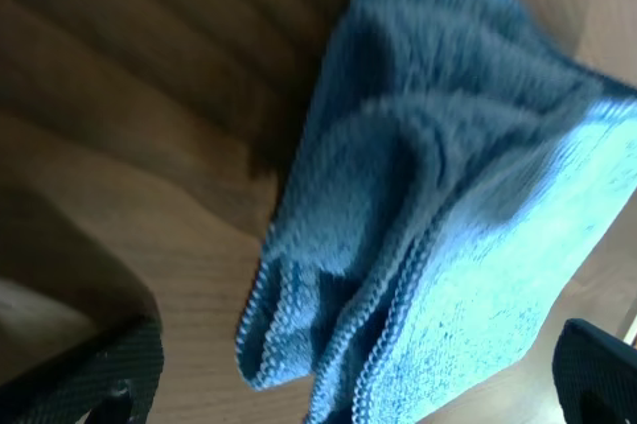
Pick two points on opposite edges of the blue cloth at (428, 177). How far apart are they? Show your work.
Actual size ≈ 13.8 cm
Edges: (295, 377), (532, 23)
Size in the image = √((532 - 295)² + (377 - 23)²) = 426 px
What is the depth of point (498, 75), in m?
0.11
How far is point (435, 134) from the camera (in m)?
0.09
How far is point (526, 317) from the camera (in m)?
0.17
